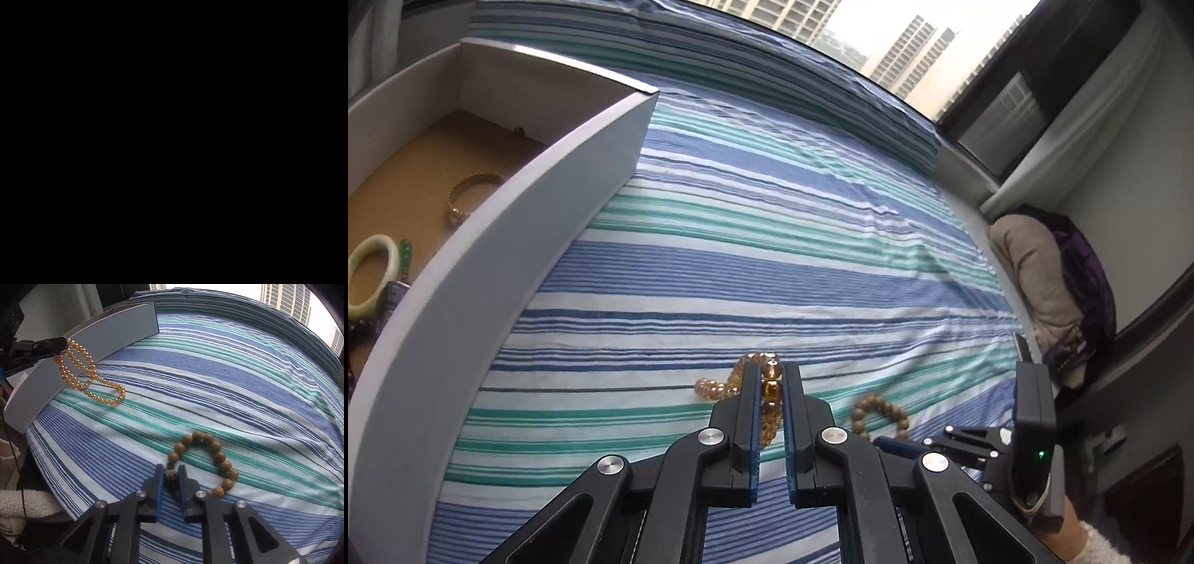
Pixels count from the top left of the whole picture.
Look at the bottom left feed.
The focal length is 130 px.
Q1. The striped bedsheet located at 236,381 is how far from the camera, in mm?
A1. About 178 mm

Q2. Which of pixel 144,464 and pixel 177,398 is at the greater distance from the camera?
A2. Pixel 177,398

Q3. Depth to pixel 194,372, please. Use mm.
A3. About 194 mm

